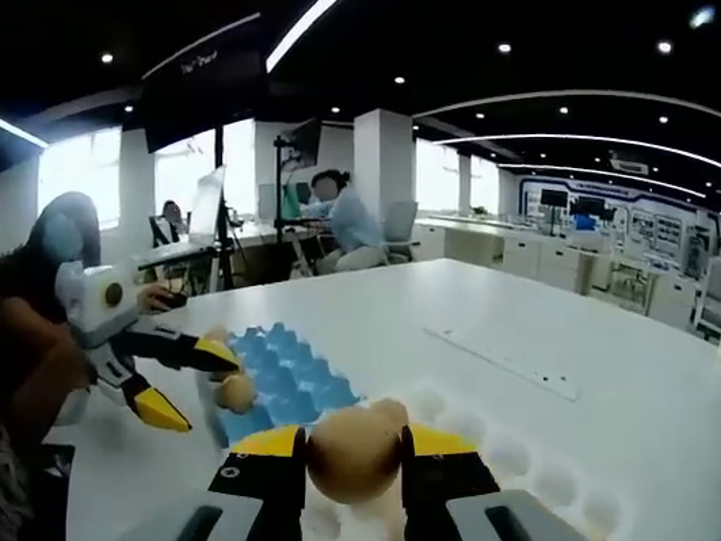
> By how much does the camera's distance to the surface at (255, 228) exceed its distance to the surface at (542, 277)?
46 cm
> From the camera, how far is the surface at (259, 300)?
66 cm
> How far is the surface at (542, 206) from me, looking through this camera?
498 cm
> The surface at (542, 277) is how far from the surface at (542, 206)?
375 cm
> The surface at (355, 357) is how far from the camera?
41 cm
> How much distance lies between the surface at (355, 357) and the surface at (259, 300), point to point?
35 cm
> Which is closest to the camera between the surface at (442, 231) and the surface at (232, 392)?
The surface at (232, 392)
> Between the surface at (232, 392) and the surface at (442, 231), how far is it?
315 cm
